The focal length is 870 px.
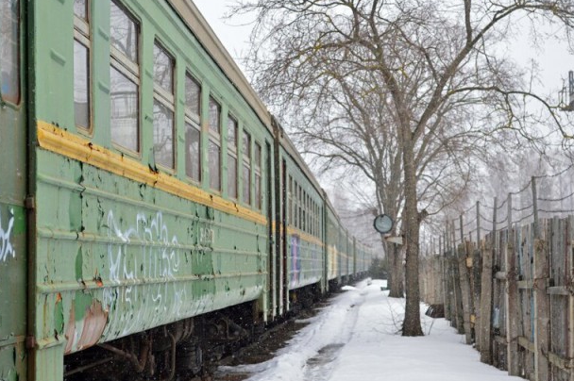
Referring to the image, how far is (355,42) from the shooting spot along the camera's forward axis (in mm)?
13390

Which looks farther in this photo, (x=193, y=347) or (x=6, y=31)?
(x=193, y=347)

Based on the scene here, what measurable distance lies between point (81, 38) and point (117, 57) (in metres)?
0.57

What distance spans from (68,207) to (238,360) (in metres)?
7.75

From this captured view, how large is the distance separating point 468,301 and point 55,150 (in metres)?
9.54

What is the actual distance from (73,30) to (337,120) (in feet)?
72.0

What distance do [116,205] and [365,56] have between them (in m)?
10.2

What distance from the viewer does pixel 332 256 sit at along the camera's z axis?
24.8 meters

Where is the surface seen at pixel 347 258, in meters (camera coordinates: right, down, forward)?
(2.43, 2.74, 34.91)

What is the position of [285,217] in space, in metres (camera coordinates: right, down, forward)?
(-0.02, 0.38, 12.41)

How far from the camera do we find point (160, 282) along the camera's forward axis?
5202 millimetres

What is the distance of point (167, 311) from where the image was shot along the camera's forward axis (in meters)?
5.46

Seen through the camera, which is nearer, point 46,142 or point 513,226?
point 46,142

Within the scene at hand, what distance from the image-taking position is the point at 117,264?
4354 millimetres

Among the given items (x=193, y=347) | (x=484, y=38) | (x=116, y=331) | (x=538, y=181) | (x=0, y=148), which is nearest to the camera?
(x=0, y=148)

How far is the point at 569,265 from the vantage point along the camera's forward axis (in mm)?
6563

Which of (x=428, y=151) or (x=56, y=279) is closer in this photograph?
(x=56, y=279)

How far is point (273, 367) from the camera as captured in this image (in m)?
10.3

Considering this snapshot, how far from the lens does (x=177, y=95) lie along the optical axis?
19.3 feet

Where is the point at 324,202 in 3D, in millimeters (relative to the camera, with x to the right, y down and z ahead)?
(985, 312, 23061)

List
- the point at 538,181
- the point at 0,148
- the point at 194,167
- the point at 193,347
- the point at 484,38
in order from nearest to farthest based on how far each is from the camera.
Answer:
the point at 0,148 < the point at 194,167 < the point at 193,347 < the point at 484,38 < the point at 538,181

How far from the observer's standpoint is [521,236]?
335 inches

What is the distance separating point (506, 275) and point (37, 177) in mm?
6355
